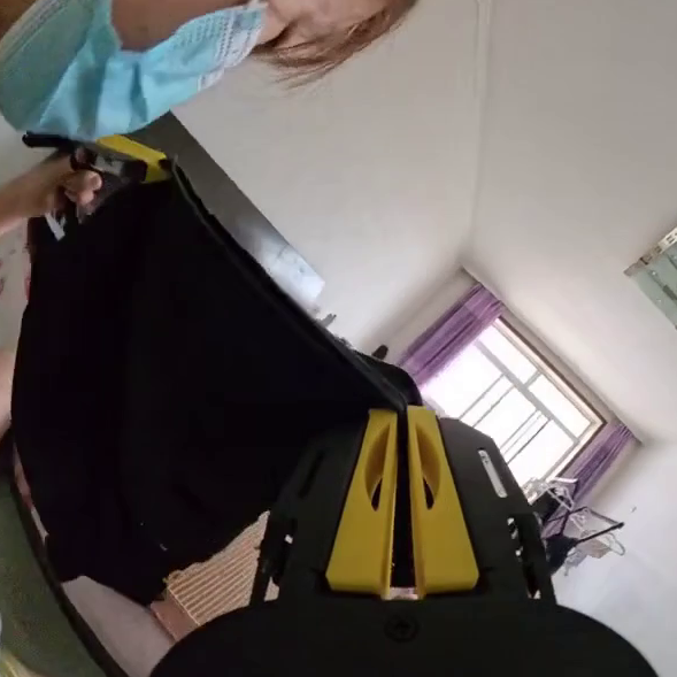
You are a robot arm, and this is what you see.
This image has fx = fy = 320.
The z-distance from the camera to the point at (300, 97) is 172 centimetres.
The estimated depth of the point at (221, 105) from the camera is 149 centimetres.
In camera coordinates, the point at (278, 159) has a depth of 198 centimetres.
